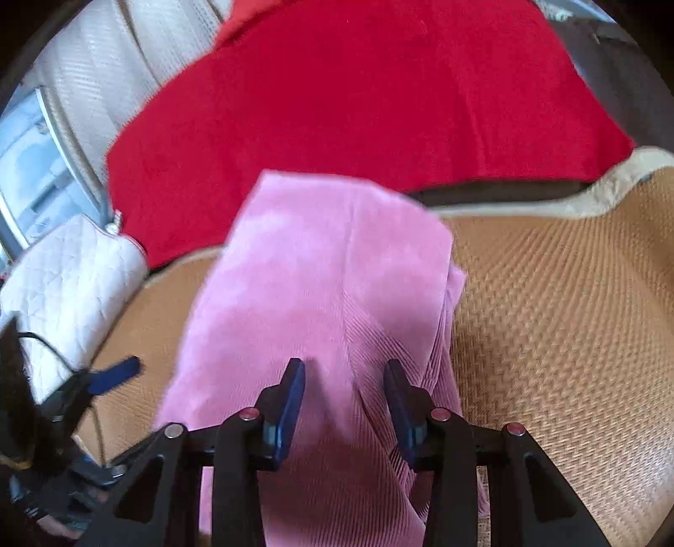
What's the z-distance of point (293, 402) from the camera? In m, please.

0.096 metres from the camera.

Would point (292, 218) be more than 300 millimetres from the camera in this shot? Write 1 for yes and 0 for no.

0

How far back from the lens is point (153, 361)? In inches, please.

11.6 inches or so.

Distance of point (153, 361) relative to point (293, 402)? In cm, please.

About 32.7 centimetres, straight-line.

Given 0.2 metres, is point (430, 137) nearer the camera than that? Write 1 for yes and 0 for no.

0

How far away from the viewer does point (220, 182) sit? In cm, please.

45.4 centimetres or so.

